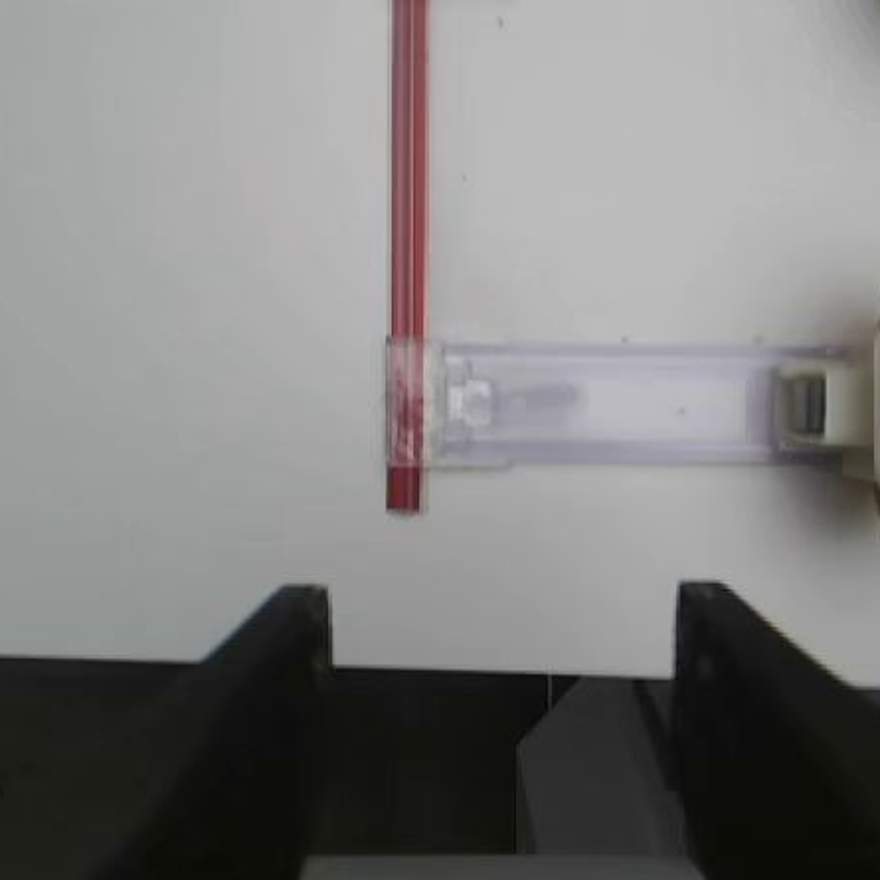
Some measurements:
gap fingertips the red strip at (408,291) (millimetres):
180
